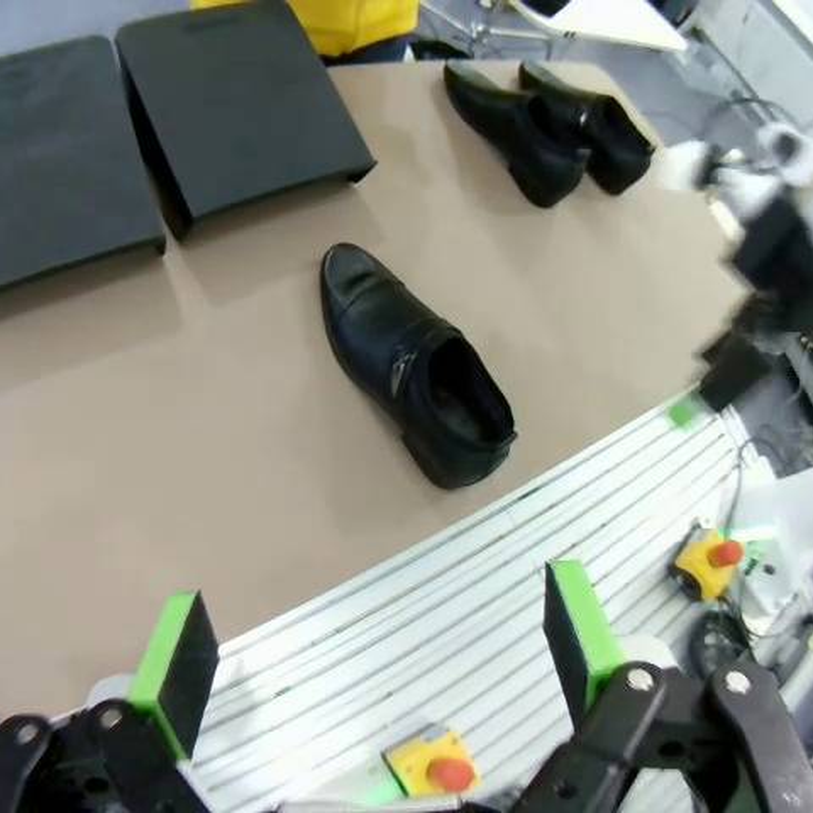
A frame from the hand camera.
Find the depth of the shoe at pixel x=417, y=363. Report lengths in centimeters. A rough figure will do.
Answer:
Roughly 52 cm.
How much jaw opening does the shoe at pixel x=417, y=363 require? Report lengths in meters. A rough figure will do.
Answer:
Roughly 0.10 m.
